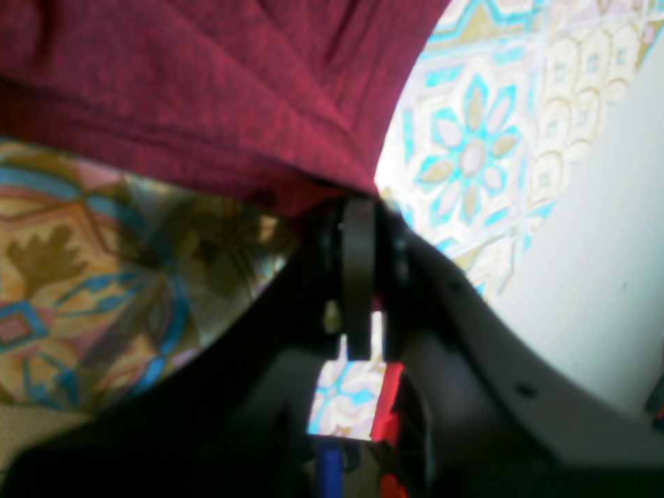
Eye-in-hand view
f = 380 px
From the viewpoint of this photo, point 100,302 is 0.12m away.
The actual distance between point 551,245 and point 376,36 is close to 0.19m.
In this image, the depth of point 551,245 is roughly 0.24m.
